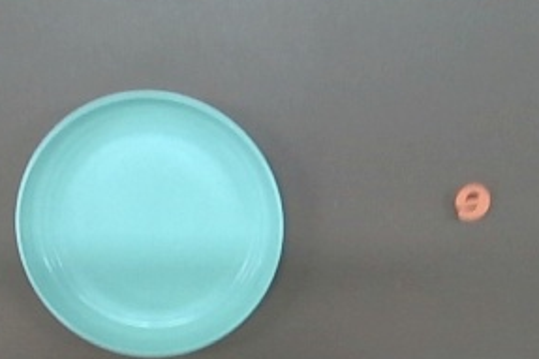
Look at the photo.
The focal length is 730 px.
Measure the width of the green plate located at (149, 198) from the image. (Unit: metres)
0.20 metres
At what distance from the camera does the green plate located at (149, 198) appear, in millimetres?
549 millimetres
